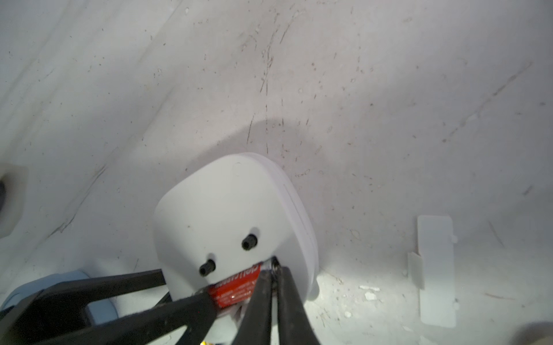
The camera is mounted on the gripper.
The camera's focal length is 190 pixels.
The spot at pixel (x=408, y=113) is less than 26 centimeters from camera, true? Yes.
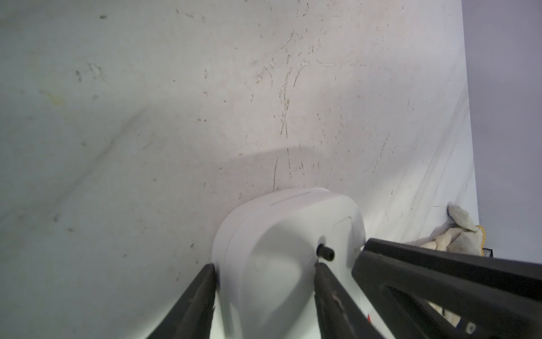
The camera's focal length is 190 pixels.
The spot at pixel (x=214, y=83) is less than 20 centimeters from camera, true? Yes.
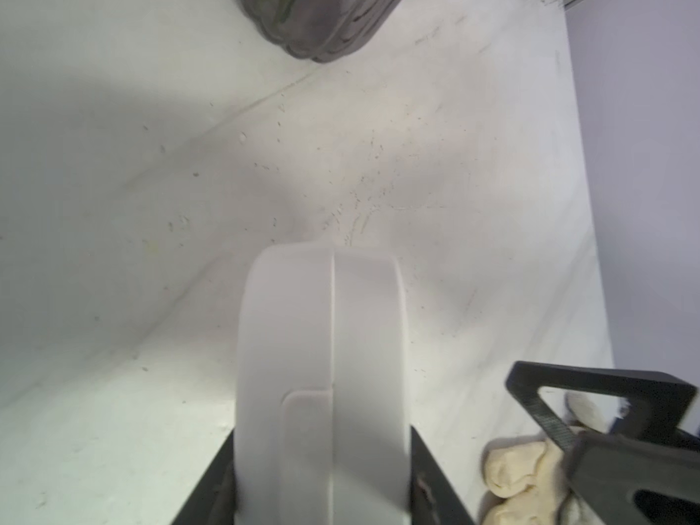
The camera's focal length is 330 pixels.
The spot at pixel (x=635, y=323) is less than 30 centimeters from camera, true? No.
